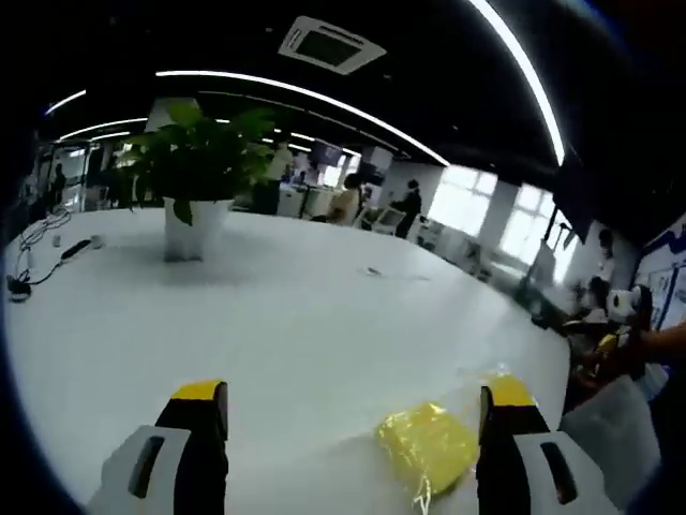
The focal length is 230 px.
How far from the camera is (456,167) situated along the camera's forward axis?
4.461m

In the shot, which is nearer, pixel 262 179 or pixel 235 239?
pixel 262 179

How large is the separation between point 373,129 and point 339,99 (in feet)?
5.110

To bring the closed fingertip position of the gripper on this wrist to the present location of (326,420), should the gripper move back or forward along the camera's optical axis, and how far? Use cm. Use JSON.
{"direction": "forward", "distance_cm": 6.5}

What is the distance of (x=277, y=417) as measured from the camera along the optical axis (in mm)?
173

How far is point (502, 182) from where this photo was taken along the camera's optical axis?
3643 millimetres

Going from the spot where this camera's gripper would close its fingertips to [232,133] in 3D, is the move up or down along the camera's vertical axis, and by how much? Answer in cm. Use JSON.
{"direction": "up", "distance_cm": 31.1}

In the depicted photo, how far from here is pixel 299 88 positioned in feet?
8.726

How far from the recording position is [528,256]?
322.9 cm

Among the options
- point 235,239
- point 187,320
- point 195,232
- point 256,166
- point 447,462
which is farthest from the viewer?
point 235,239

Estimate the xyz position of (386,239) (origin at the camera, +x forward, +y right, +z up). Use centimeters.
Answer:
(113.7, 16.3, 19.5)

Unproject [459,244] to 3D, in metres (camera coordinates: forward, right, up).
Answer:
(4.257, 2.148, 0.696)

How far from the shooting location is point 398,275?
0.662 metres

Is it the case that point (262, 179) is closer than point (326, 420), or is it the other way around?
point (326, 420)

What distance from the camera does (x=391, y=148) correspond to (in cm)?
514.7

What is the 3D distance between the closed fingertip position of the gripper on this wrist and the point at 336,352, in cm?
17.2

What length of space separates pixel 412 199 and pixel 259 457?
364.7cm

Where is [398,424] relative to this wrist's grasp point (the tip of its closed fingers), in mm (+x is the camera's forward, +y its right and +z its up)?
(41, 41, -77)

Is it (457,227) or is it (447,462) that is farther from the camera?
(457,227)

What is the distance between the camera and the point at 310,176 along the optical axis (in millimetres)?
3267

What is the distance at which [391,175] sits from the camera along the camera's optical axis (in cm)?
587.3

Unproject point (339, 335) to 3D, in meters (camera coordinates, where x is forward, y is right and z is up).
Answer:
(0.323, -0.022, -0.083)

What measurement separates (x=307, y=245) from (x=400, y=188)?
563.7 centimetres

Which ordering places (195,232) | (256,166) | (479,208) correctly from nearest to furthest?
1. (195,232)
2. (256,166)
3. (479,208)

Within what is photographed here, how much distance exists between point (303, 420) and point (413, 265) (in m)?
0.718

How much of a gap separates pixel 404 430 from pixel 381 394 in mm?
80

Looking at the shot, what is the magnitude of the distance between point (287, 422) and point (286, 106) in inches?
209.10
